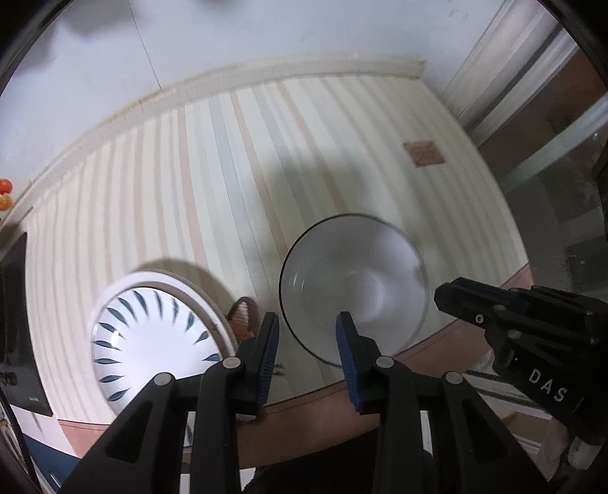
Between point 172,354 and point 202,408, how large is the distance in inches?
7.82

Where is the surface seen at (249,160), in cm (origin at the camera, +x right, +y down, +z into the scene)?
(-7.5, -12.7, 28.1)

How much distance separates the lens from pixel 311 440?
216 millimetres

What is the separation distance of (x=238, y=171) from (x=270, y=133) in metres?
0.08

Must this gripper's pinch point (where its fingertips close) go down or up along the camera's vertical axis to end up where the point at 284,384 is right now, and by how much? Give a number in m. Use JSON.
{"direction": "down", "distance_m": 0.102}

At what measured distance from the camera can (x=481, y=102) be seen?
306 mm

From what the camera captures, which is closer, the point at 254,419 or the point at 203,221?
the point at 254,419

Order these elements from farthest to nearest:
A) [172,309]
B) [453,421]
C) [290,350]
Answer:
[290,350] > [172,309] > [453,421]

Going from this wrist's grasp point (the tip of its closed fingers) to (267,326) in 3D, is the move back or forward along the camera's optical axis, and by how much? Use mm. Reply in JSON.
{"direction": "back", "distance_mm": 28}

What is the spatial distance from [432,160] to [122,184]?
1.576ft

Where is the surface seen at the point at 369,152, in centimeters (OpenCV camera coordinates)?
(8.7, -15.1, 30.4)

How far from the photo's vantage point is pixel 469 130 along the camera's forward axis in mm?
393

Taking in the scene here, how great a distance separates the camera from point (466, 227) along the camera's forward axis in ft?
0.98

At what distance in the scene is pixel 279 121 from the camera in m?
0.30

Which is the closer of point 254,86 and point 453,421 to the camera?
point 453,421

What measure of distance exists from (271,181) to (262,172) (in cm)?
1.8

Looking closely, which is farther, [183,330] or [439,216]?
[439,216]

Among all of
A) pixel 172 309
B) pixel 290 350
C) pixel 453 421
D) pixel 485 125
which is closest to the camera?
pixel 453 421

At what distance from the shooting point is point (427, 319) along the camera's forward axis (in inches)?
10.28

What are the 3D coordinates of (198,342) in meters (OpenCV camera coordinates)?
(-0.107, 0.082, 0.203)

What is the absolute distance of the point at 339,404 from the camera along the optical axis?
0.23m

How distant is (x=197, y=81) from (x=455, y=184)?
44.8cm

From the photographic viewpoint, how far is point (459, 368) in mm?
248

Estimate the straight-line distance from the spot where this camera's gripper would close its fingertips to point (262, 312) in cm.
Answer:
12.6

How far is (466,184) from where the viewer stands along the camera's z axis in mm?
318

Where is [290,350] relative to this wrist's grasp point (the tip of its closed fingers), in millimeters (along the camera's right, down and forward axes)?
(-18, 63, 108)

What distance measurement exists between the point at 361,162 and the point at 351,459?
1.289 ft
